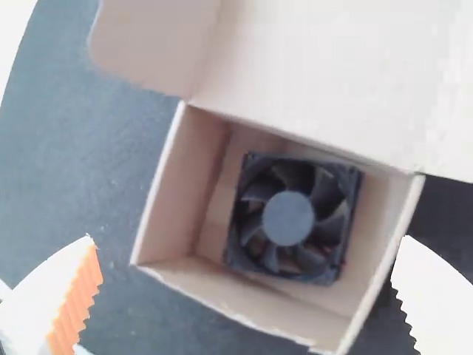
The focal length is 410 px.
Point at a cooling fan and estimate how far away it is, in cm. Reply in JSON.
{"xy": [292, 222], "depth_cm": 31.1}
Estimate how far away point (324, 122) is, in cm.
23.7
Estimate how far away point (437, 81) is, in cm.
20.4
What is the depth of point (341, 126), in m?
0.233
